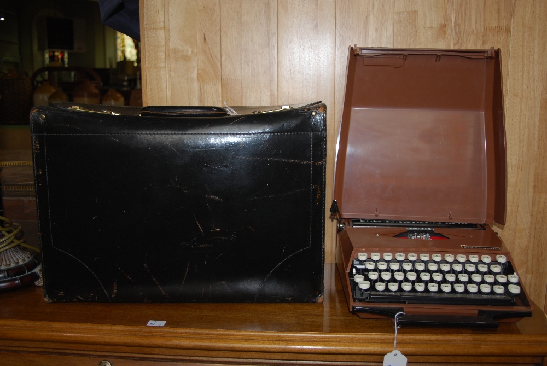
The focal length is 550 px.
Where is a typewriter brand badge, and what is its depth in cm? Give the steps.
Pixel: (481, 248)
Endpoints: (460, 245), (501, 249)
Span in pixels = sqrt((501 - 460)^2 + (249 - 245)^2) = 41 px
Real span ≈ 6.2 cm
Depth = focal length * real span / span in pixels = 550 * 6.2 / 41 = 83.2 cm
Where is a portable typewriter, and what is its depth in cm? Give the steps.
Pixel: (425, 189)
Endpoints: (412, 51), (436, 322)
Span in pixels = sqrt((436 - 412)^2 + (322 - 51)^2) = 272 px
Real span ≈ 46.5 cm
Depth = focal length * real span / span in pixels = 550 * 46.5 / 272 = 94.0 cm
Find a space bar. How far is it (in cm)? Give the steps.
Pixel: (440, 298)
Endpoints: (370, 296), (511, 301)
Span in pixels = sqrt((511 - 370)^2 + (301 - 296)^2) = 141 px
Real span ≈ 20.1 cm
Depth = focal length * real span / span in pixels = 550 * 20.1 / 141 = 78.4 cm
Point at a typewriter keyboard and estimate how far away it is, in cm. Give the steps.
Pixel: (434, 278)
Endpoints: (350, 276), (519, 283)
Span in pixels = sqrt((519 - 350)^2 + (283 - 276)^2) = 169 px
Real span ≈ 24.7 cm
Depth = focal length * real span / span in pixels = 550 * 24.7 / 169 = 80.4 cm
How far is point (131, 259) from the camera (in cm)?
82.2
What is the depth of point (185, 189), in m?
0.806
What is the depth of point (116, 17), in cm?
107.8
